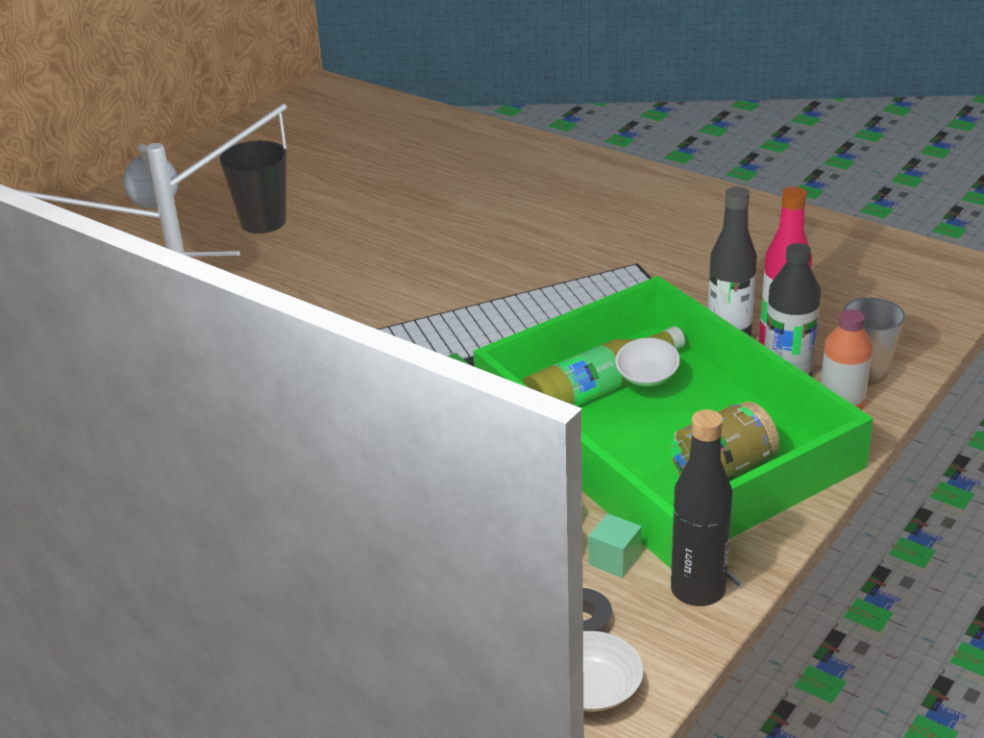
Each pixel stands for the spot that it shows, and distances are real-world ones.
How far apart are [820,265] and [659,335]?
0.35 metres

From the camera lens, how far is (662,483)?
172.5 centimetres

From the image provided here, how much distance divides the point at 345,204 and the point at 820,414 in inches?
35.95

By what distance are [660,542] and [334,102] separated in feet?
4.38

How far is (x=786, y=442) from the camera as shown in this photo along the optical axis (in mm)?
1779

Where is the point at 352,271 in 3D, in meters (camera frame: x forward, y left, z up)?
(2.160, 0.209, 0.146)

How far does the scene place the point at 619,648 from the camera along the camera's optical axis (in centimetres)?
148.8

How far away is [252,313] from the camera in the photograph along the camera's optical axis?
1151 mm

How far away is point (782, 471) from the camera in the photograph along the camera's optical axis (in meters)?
1.64

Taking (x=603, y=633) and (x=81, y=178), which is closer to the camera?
(x=603, y=633)

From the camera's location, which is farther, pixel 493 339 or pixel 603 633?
pixel 493 339

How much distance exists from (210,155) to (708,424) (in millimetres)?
682

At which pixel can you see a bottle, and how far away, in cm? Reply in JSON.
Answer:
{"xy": [701, 518], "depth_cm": 148.8}

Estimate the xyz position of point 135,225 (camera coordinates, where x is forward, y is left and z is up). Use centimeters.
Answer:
(230.4, 56.7, 22.9)

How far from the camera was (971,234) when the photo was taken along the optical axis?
3448mm

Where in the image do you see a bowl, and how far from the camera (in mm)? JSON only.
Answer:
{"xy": [648, 361], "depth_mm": 1853}

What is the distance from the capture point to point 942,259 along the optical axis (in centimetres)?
211.6

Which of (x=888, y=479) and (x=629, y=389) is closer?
(x=629, y=389)

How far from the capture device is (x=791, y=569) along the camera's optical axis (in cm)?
160.0
